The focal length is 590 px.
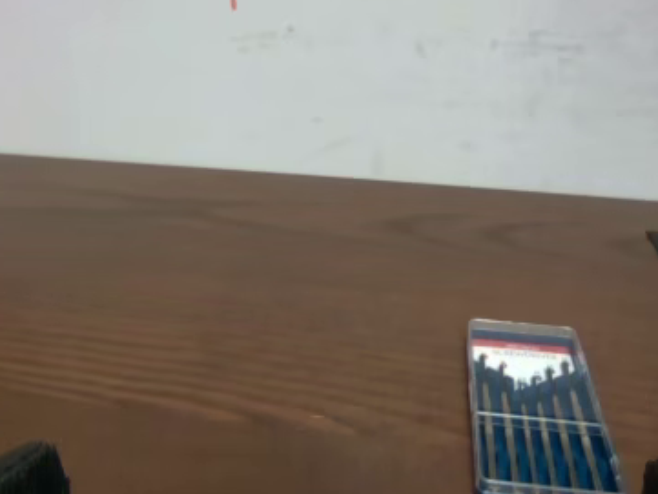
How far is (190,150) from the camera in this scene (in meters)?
0.641

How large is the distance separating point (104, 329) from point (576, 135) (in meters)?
0.444

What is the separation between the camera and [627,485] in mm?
283

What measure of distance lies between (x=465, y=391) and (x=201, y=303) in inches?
7.76

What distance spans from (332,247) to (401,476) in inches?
9.48

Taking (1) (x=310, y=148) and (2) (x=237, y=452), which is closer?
(2) (x=237, y=452)

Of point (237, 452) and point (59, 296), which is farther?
point (59, 296)

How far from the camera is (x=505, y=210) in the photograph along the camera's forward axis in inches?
22.00

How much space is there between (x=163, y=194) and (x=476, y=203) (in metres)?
0.309

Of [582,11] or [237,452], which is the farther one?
[582,11]

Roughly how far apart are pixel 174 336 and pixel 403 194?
0.944ft

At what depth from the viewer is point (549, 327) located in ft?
1.261

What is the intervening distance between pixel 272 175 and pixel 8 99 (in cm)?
29.6

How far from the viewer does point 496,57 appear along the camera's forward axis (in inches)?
21.00

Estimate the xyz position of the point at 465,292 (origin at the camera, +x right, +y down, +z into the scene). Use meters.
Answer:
(0.103, 0.034, 0.440)

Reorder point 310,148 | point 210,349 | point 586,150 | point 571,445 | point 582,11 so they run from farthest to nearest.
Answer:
point 310,148 > point 586,150 > point 582,11 > point 210,349 > point 571,445

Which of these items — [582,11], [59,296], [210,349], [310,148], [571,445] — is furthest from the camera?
[310,148]

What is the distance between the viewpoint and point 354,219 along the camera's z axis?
0.546 meters

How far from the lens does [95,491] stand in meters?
0.290

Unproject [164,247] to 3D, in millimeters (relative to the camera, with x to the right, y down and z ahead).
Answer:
(-137, 0, 504)

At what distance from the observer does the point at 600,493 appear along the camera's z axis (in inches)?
10.58

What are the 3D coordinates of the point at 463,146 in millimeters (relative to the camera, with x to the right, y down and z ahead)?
(133, -98, 581)

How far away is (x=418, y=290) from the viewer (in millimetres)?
440
